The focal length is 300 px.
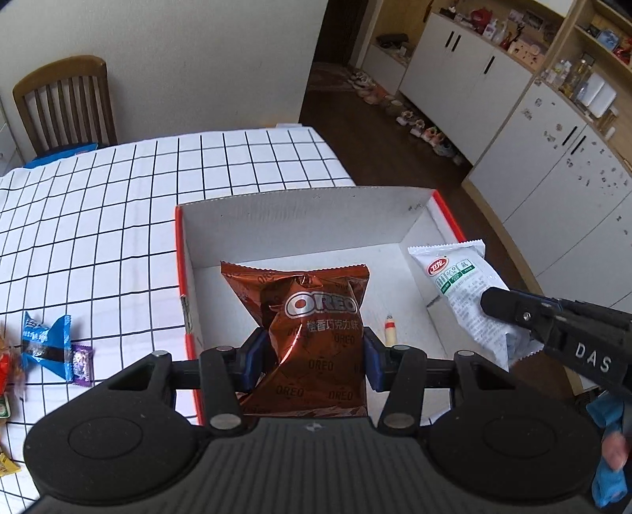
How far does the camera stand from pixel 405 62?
1.897 m

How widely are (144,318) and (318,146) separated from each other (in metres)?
0.369

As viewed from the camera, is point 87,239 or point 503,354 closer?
point 503,354

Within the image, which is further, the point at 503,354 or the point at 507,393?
the point at 503,354

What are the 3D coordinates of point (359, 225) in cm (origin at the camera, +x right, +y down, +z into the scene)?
(5.2, -4.3, 32.9)

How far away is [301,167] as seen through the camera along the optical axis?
430mm

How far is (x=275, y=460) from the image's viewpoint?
0.156ft

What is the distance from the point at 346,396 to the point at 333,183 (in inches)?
13.98

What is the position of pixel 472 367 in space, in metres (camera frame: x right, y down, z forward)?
(0.052, 0.034, 0.083)

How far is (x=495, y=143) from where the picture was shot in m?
1.413

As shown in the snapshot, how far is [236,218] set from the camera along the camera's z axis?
10.16 inches

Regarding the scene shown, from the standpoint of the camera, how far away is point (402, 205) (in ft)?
1.041

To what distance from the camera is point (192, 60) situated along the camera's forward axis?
788 millimetres

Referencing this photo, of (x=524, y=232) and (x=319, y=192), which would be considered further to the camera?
(x=524, y=232)

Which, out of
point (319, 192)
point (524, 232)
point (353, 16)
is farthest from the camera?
point (353, 16)

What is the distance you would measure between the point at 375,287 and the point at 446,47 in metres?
2.046

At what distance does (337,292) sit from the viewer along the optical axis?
132 millimetres

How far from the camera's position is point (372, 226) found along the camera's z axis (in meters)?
0.338

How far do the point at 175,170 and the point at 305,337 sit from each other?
1.190 ft

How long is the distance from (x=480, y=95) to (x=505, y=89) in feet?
0.655

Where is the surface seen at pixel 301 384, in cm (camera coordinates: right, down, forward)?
(-0.5, 4.9, 11.3)

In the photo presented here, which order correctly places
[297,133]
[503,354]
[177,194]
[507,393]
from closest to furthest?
1. [507,393]
2. [503,354]
3. [177,194]
4. [297,133]

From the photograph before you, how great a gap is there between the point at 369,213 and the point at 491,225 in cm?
167.6
